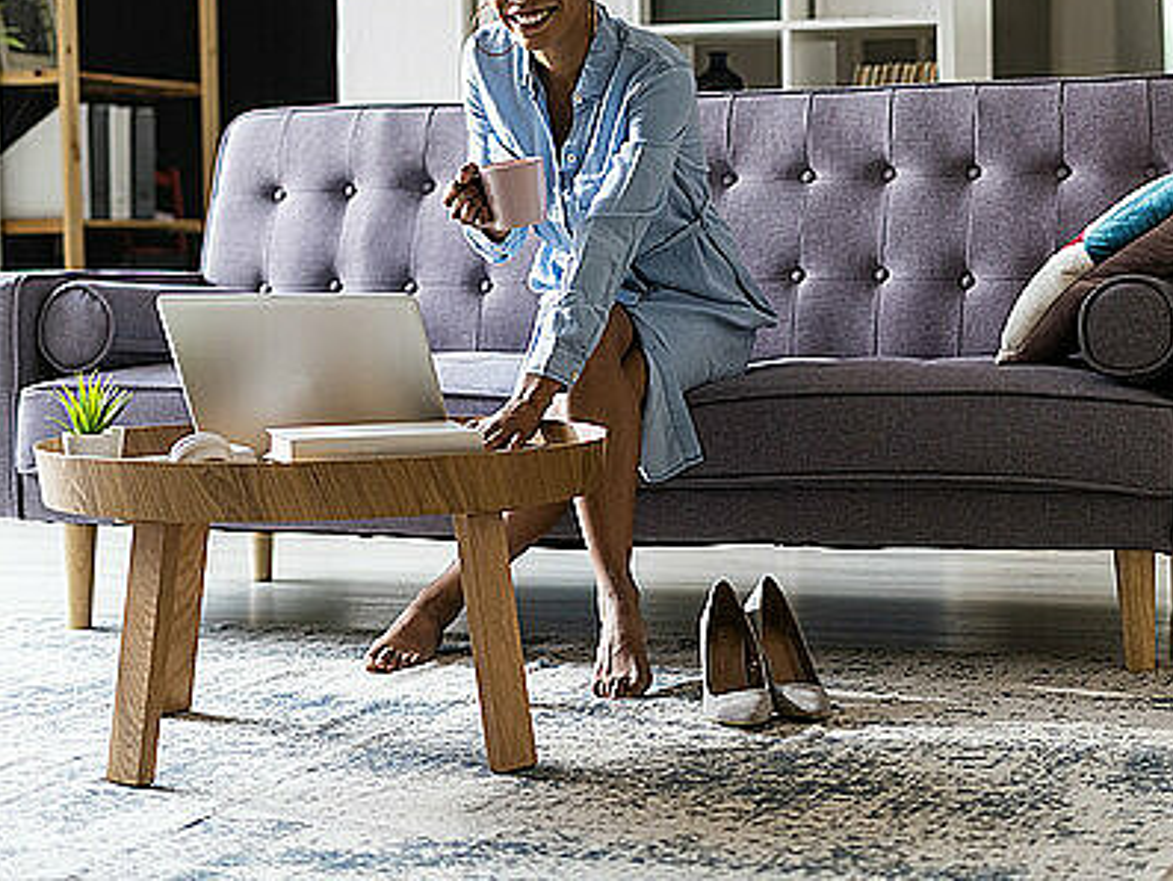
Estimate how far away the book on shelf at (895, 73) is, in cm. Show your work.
Opposite edges: (853, 75), (938, 71)
Real size ≈ 20.6 cm
Apparent size = √((938 - 853)² + (75 - 71)²) = 85 px
Focal length ≈ 2300 px
Distance = focal length × real size / apparent size = 2300 × 20.6 / 85 = 557.4 cm
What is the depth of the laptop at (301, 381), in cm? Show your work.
Opposite edges: (177, 380), (426, 334)
Real size ≈ 29.4 cm
Apparent size = √((426 - 177)² + (380 - 334)²) = 253 px
Distance = focal length × real size / apparent size = 2300 × 29.4 / 253 = 267.3 cm
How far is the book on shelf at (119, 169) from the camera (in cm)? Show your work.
Opposite edges: (119, 106), (120, 219)
Real size ≈ 29.2 cm
Apparent size = √((120 - 119)² + (219 - 106)²) = 113 px
Distance = focal length × real size / apparent size = 2300 × 29.2 / 113 = 594.3 cm
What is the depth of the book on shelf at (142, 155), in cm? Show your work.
Opposite edges: (144, 107), (144, 218)
Real size ≈ 29.3 cm
Apparent size = 218 - 107 = 111 px
Distance = focal length × real size / apparent size = 2300 × 29.3 / 111 = 607.1 cm
